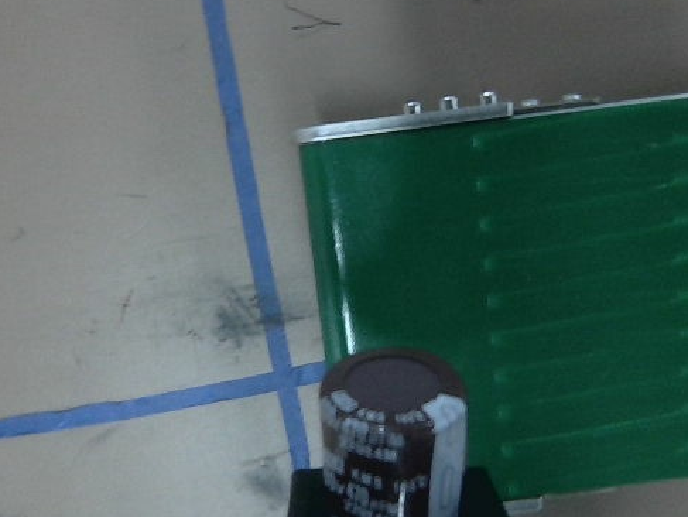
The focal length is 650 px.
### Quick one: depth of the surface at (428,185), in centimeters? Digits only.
24.9

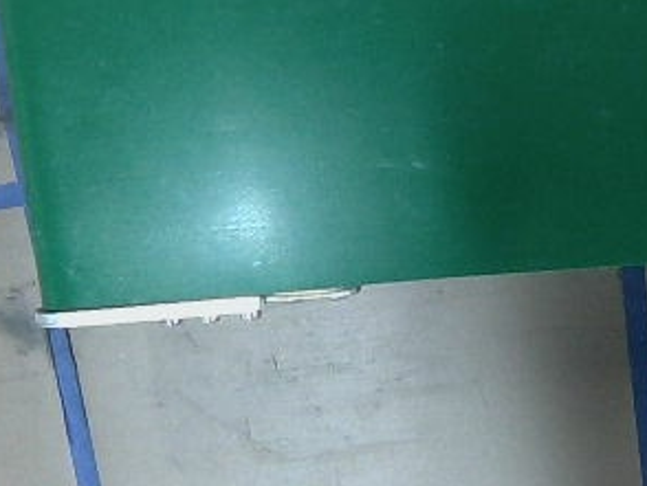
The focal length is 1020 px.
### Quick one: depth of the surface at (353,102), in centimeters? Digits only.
34.5

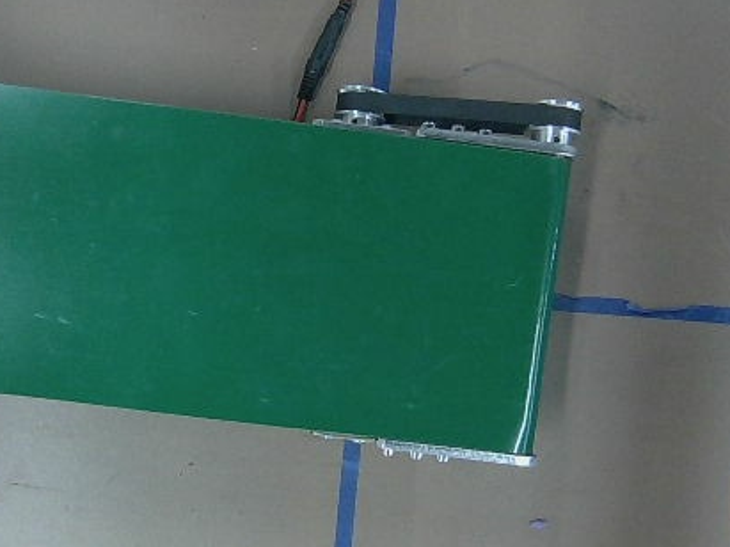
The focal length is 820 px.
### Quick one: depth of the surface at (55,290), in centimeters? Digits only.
39.3

